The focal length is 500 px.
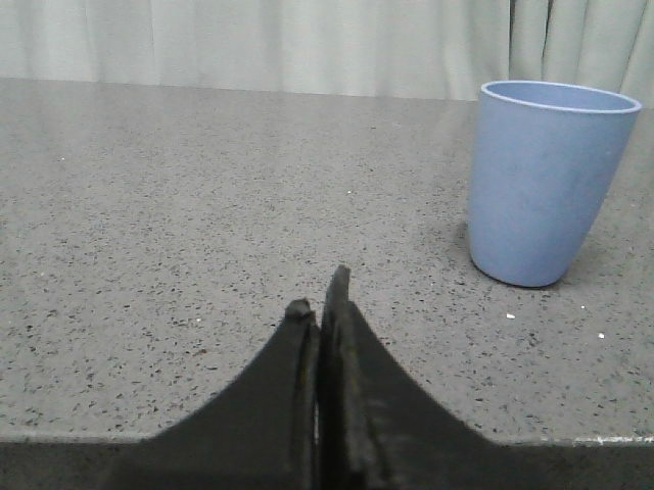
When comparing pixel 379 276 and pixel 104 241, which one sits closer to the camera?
pixel 379 276

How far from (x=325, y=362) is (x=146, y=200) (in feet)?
1.004

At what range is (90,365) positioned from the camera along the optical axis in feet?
0.708

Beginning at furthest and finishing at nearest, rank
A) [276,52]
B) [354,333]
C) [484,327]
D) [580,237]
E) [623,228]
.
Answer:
[276,52] → [623,228] → [580,237] → [484,327] → [354,333]

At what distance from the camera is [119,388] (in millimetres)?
204

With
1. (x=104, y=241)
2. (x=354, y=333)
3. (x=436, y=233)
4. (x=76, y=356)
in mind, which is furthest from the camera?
(x=436, y=233)

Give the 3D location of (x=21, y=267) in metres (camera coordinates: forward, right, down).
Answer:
(0.282, -0.171, 0.025)

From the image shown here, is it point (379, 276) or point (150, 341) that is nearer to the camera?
point (150, 341)

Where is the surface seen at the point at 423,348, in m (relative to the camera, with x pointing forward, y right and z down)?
(0.237, 0.045, 0.060)

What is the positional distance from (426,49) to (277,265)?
0.554 metres

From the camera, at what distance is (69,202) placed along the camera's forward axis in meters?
0.363

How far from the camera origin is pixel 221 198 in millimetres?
384

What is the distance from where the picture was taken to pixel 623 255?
334mm

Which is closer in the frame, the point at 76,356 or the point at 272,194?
the point at 76,356

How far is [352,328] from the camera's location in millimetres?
96

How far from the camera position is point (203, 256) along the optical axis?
30.3 centimetres

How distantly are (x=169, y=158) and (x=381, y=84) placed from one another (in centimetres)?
40.8

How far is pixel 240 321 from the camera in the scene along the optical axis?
24.8 centimetres

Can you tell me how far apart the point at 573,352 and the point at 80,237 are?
0.289 meters

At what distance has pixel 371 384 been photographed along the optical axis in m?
0.076

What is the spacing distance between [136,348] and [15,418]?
0.169ft

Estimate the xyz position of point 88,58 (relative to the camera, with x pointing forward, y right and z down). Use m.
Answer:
(0.730, -0.346, -0.237)

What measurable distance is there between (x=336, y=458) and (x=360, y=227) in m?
0.277
